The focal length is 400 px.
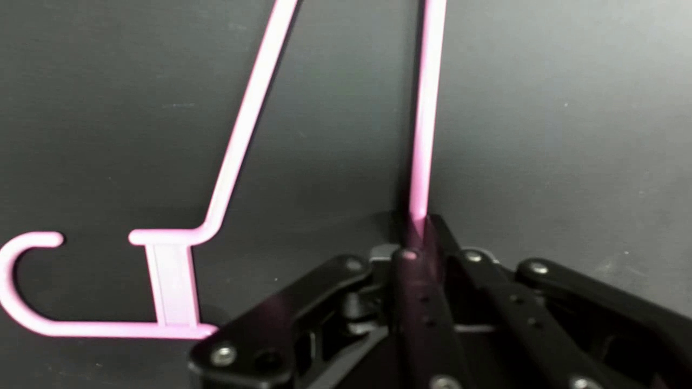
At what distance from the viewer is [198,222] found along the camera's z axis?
178mm

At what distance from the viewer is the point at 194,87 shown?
0.162 metres

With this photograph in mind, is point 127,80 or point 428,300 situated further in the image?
point 127,80

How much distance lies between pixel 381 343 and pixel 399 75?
0.342 feet

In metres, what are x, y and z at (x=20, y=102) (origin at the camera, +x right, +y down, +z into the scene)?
(-0.139, -0.040, 0.168)

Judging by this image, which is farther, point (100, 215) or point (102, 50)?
point (100, 215)

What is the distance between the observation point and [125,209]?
0.179 metres

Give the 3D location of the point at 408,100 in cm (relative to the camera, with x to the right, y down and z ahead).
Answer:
(2.4, -3.8, 15.9)

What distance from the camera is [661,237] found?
6.70 inches

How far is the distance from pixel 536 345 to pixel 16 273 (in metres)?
0.227

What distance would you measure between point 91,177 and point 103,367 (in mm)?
102

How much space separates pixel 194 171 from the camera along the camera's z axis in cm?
17.2

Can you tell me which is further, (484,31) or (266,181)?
(266,181)

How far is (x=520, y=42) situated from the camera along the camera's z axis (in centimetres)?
15.1

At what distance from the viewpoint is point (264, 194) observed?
0.173 metres

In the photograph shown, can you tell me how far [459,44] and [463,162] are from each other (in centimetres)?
4.7

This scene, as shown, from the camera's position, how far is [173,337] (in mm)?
195
